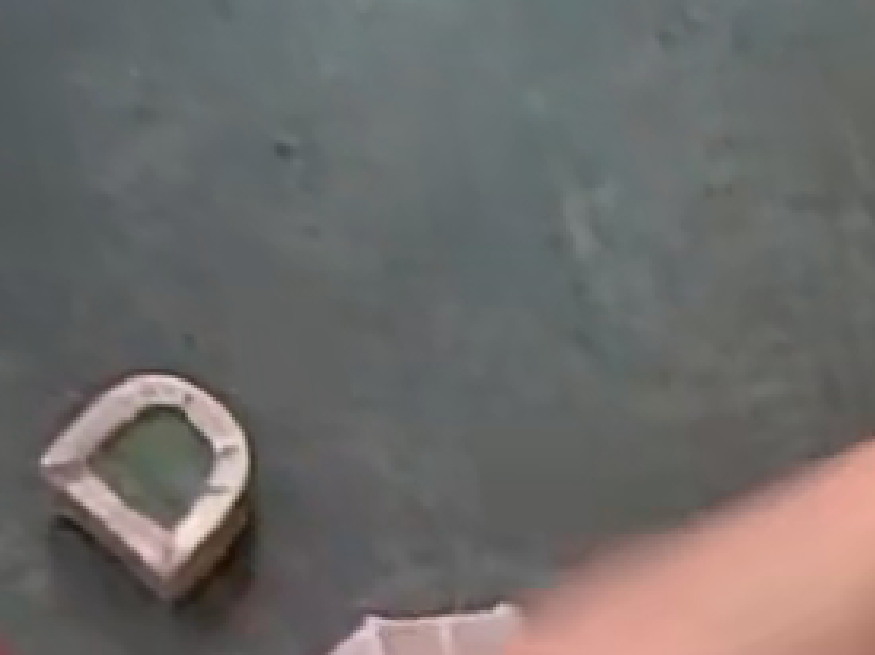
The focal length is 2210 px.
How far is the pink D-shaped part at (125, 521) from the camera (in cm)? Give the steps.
Edges: (84, 407), (235, 544)
Physical span ~ 5.2 cm
Span in pixels = sqrt((235 - 84)**2 + (544 - 407)**2) = 204 px
Distance from the camera = focal length * physical span / span in pixels = 2210 * 5.2 / 204 = 56.3 cm
